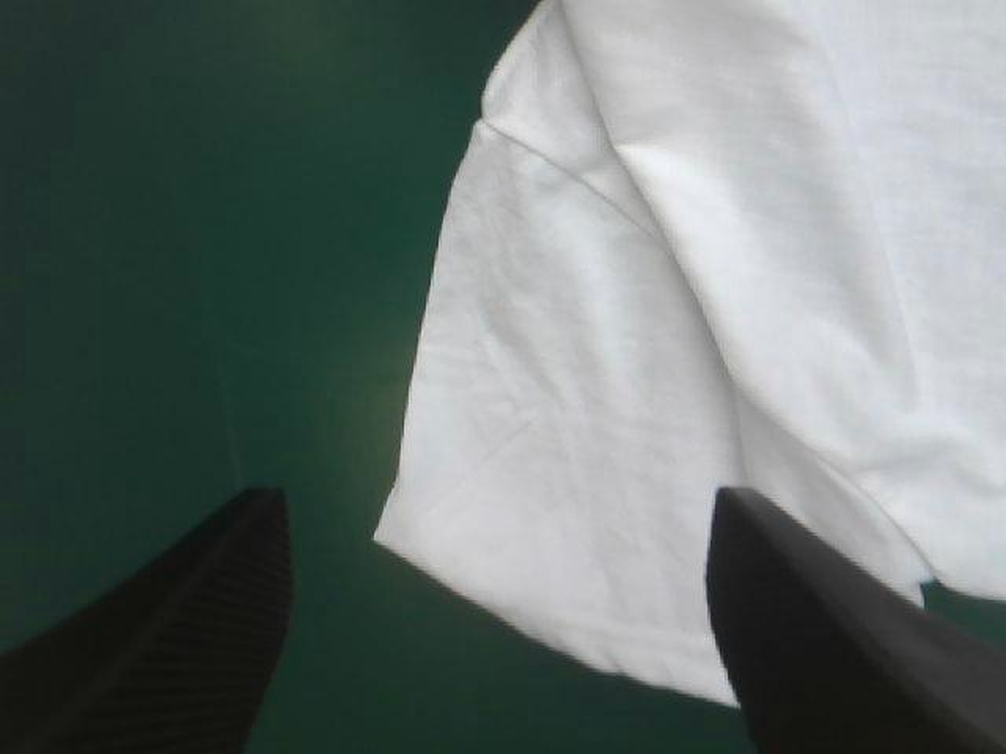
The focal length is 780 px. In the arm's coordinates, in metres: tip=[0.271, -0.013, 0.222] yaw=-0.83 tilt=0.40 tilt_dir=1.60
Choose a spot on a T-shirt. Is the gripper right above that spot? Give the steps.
T-shirt: pixel (720, 263)
Spot straight below the gripper: (634, 387)
Error right in the picture ≈ 0.027 m
Error up in the picture ≈ 0.040 m
Picture right, in the arm's axes = (cos(yaw), sin(yaw)) = (cos(-0.83), sin(-0.83)) = (0.675, -0.738)
Picture up, in the arm's axes = (-sin(yaw), cos(yaw)) = (0.738, 0.675)
Move = error right * picture right + error up * picture up = 0.027 * (0.675, -0.738) + 0.040 * (0.738, 0.675) = (0.048, 0.007) m
New position = tip + move = (0.271, -0.013) + (0.048, 0.007) = (0.319, -0.006) m
Distance to move = sqrt(0.048^2 + 0.007^2) = 0.049 m
Lined up (within 0.02 m)? 0.049 >= 0.02, so no
